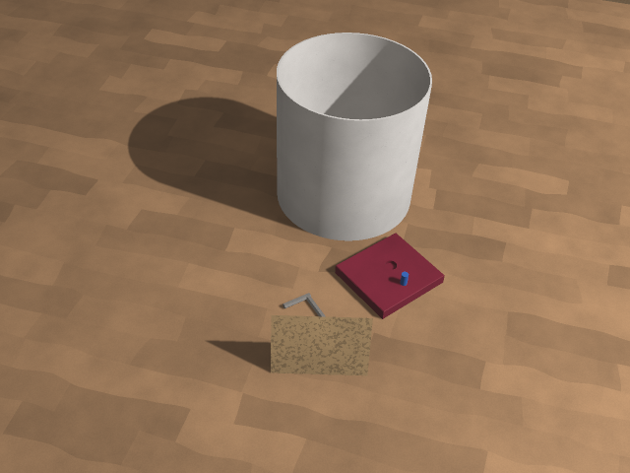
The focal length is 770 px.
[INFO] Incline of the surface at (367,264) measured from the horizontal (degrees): 0
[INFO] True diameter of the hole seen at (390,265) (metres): 0.010
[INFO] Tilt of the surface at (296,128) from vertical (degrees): 0
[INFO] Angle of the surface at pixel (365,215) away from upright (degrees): 0
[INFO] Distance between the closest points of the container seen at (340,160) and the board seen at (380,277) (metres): 0.011
